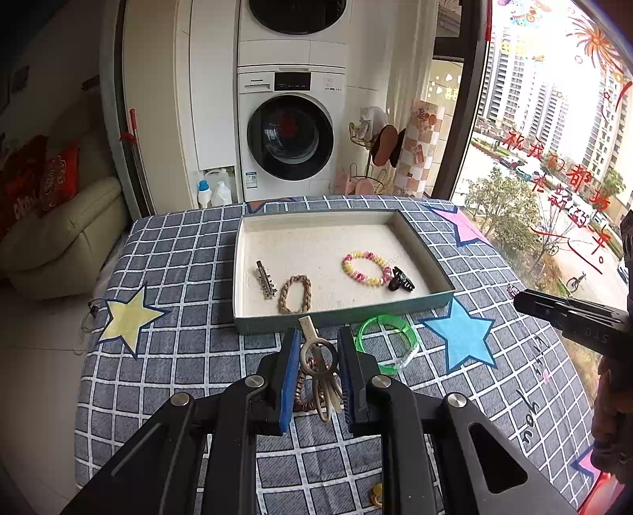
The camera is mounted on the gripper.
If I drew a straight line from the silver hair clip at (266, 280) to the flat tray at (420, 254), how long would it be, in cm? -> 25.1 centimetres
Distance from camera to the spot at (387, 149): does it exceed 200 centimetres? True or false? -> false
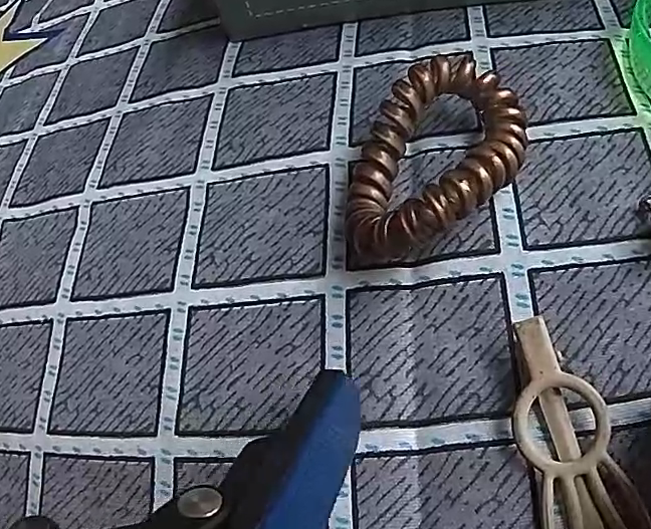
If I drew a straight line from the spot at (285, 214) to the spot at (141, 50), how long would it be, in cm? -> 11.6 centimetres
Distance from camera to the beige hair clip at (577, 479): does it exceed 5.2 centimetres? True or false? -> true
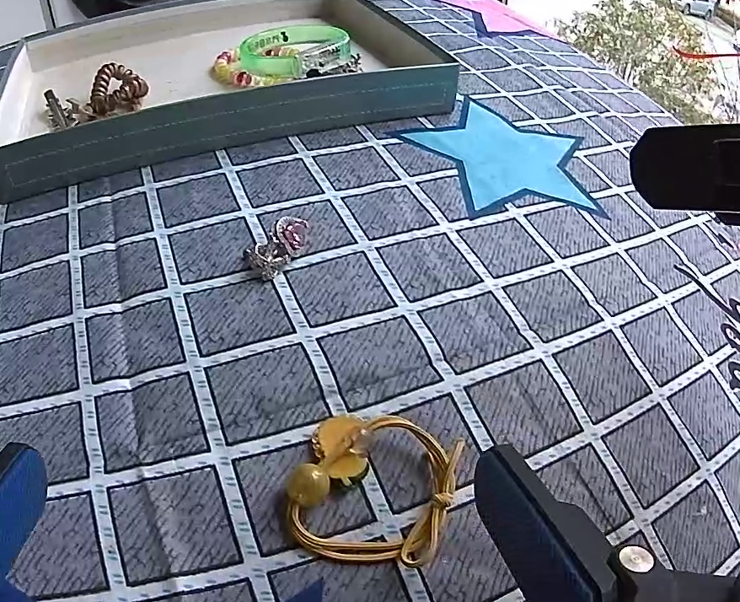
If I drew a straight line from the silver metal hair clip at (57, 110) to the pink heart-shaped stone at (293, 233), how long would it be, in cm? -> 20.4 centimetres
Distance from camera to the silver metal hair clip at (57, 110): does it exceed 50 centimetres? True or false? -> false
